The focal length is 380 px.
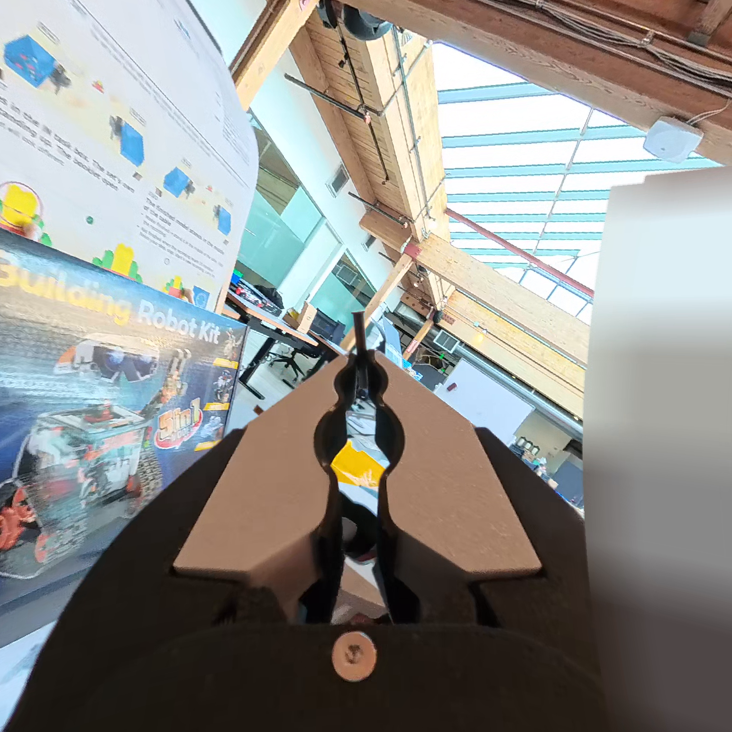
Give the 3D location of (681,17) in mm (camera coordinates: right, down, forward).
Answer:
(1633, -1782, 2109)

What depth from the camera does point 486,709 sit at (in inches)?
1.68

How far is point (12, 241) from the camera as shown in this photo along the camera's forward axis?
20.7cm

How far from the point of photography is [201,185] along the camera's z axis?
418 mm

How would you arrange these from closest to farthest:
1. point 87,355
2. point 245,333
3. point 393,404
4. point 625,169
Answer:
point 393,404 < point 87,355 < point 245,333 < point 625,169

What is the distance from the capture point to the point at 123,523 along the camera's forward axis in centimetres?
30.8

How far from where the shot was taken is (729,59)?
1.975m

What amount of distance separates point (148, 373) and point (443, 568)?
311 millimetres

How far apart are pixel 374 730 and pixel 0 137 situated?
0.372 m

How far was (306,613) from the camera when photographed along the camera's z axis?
20.4cm

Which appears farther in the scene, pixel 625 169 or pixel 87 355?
pixel 625 169

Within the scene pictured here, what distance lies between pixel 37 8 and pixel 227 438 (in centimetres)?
34.4

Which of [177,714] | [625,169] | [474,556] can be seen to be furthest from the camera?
[625,169]

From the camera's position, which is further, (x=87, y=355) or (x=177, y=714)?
(x=87, y=355)

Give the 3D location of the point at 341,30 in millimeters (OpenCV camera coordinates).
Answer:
(-246, -3336, 4086)

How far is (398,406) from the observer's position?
0.338ft

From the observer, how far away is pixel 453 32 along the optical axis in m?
2.563

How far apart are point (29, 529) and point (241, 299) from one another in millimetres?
2481

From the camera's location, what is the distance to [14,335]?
0.214 meters

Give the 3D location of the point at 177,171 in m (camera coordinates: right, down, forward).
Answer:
(-0.185, -0.186, 0.388)

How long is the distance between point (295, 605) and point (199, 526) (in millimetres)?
24

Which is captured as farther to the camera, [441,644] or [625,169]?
[625,169]
